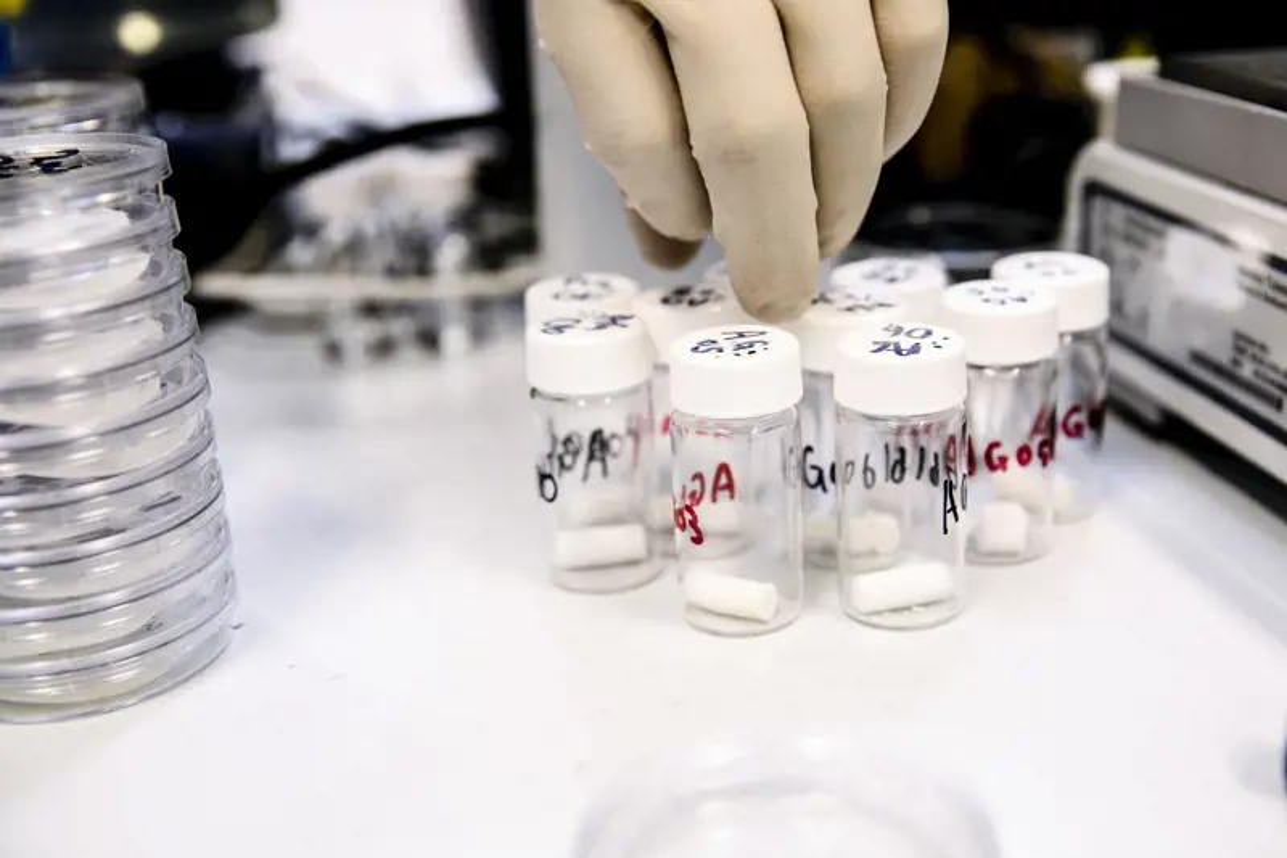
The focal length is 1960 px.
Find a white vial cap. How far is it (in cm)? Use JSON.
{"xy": [736, 372], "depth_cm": 36.3}
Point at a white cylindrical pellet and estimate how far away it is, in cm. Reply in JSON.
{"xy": [901, 588], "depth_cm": 37.8}
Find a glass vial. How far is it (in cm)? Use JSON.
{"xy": [736, 477], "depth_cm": 40.3}
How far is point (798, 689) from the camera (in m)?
0.358
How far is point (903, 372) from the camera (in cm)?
36.3
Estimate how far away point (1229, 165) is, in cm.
42.0
